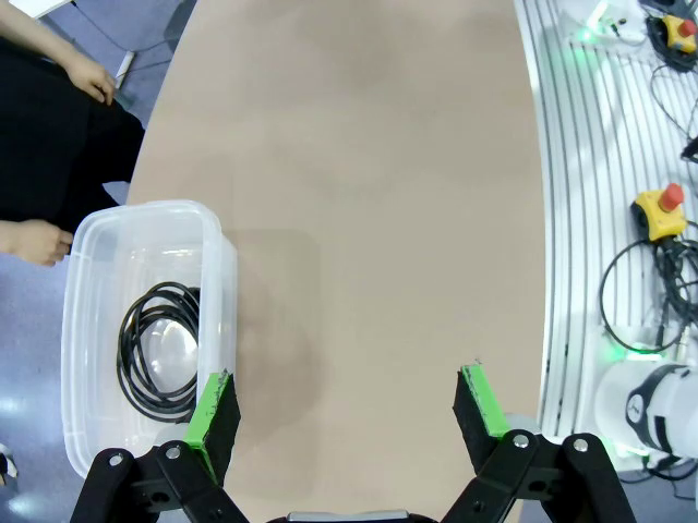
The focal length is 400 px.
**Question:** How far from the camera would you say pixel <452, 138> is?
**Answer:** Approx. 48.6 centimeters.

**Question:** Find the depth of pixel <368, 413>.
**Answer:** Approx. 43.4 centimeters.

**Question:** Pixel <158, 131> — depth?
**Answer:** Approx. 56.6 centimeters.

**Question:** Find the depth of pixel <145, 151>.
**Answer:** Approx. 56.2 centimeters.

